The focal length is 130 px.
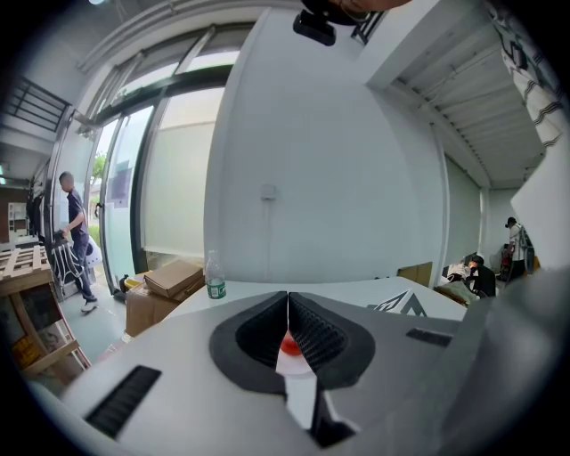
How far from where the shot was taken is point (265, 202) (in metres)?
0.733

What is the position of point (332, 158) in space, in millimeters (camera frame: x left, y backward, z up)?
(-289, -765, 430)

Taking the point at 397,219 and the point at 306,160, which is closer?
the point at 306,160

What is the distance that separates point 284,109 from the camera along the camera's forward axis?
710 millimetres

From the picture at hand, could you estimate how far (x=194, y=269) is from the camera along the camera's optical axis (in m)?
0.623

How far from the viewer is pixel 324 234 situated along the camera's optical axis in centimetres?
78.1

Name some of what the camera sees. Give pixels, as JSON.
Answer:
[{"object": "apple", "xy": [289, 346]}]

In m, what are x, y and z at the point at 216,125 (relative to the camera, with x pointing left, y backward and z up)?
(0.427, -0.657, 0.626)

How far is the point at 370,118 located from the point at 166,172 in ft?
5.891

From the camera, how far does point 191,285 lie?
0.544 metres

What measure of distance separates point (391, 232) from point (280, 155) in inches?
37.17

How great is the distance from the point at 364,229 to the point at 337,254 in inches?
10.06

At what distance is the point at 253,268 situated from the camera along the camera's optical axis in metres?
0.739

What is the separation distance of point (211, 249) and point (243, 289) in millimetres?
297

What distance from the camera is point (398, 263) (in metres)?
0.872

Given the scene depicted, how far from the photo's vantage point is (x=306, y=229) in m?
0.766

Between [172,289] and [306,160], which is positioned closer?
[172,289]

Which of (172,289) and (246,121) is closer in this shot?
(172,289)
